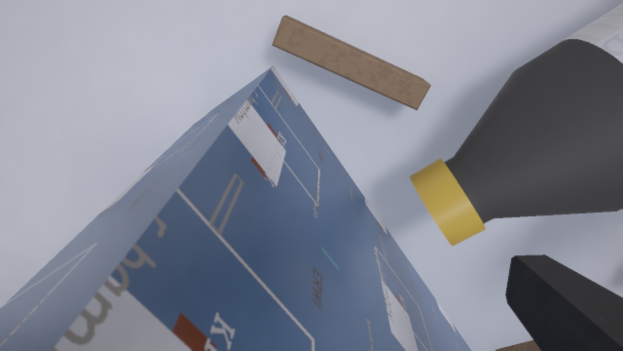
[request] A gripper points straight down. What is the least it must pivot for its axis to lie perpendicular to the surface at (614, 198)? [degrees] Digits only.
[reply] 33
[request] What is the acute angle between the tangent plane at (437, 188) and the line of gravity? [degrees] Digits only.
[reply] 36
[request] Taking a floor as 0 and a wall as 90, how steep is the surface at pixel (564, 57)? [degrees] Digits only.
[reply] 81
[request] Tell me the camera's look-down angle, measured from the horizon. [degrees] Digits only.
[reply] 65
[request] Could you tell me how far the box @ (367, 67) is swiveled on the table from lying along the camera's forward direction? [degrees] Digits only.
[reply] 71
